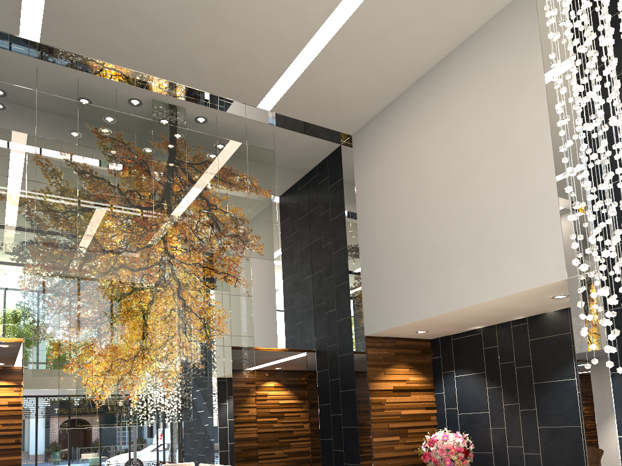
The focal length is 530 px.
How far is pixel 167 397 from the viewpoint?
20.6 feet

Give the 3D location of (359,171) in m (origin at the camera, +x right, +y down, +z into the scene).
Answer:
(0.73, -0.90, 8.41)

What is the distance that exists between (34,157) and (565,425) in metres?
7.05

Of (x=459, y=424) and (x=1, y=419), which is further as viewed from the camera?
(x=1, y=419)

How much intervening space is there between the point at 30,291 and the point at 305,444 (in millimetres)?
7220

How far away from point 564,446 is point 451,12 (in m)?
5.13

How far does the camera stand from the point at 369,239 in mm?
7906

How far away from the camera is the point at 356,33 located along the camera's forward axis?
674 cm

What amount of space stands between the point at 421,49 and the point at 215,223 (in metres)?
3.35

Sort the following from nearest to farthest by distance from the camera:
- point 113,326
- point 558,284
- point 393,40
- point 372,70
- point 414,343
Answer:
point 558,284, point 113,326, point 393,40, point 372,70, point 414,343

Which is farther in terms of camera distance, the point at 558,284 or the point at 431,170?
the point at 431,170

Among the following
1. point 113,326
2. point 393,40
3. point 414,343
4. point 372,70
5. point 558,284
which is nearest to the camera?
point 558,284

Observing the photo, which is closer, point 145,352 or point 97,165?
point 145,352

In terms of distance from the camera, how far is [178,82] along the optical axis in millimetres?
7352

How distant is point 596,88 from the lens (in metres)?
3.52

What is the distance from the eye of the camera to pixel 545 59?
587 cm

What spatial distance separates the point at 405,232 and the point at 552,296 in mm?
2127

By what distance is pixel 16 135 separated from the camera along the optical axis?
6510 mm

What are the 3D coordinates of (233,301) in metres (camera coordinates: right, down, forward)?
(-1.06, 0.92, 7.20)

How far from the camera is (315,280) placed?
9.03m

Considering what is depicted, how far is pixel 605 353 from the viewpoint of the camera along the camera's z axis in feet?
15.1

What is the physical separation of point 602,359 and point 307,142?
5.59 metres

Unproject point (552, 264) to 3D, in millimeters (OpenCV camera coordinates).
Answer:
(2368, 310, 5260)
